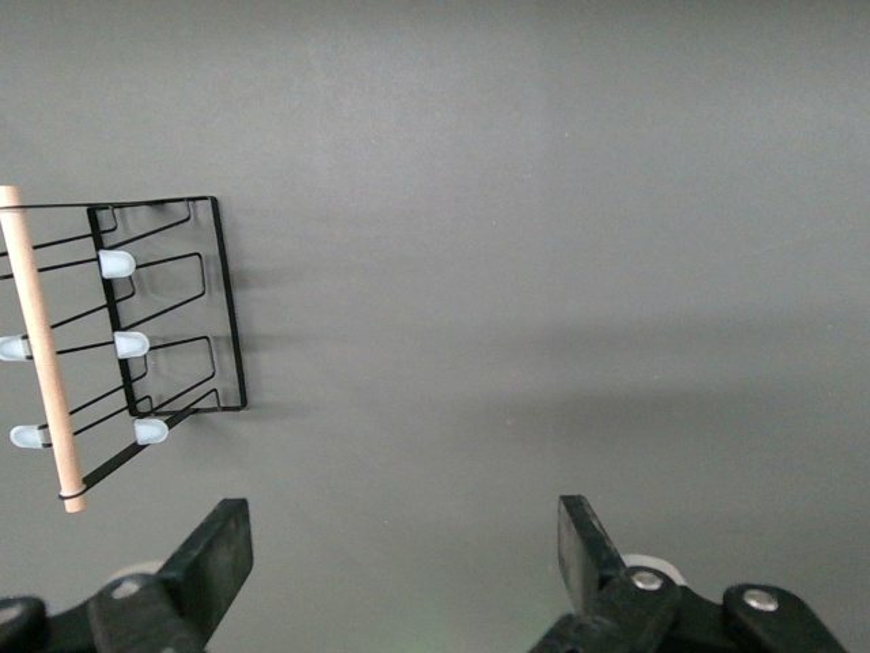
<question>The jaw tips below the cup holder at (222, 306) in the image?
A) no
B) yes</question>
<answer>B) yes</answer>
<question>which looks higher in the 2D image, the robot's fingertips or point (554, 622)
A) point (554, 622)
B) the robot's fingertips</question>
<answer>B) the robot's fingertips</answer>
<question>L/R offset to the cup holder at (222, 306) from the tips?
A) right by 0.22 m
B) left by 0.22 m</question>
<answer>B) left by 0.22 m</answer>
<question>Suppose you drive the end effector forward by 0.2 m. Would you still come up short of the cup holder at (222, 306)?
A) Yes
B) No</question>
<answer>A) Yes</answer>
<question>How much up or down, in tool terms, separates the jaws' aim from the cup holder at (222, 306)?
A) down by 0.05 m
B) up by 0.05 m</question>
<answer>B) up by 0.05 m</answer>
